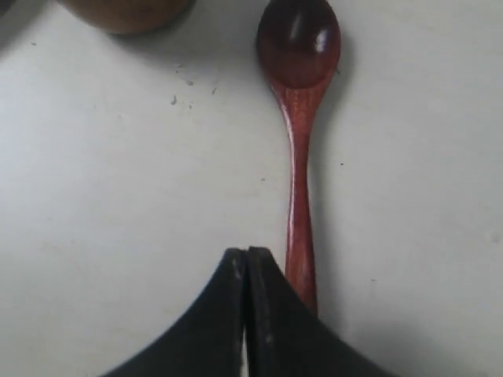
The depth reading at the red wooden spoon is 18.6 centimeters.
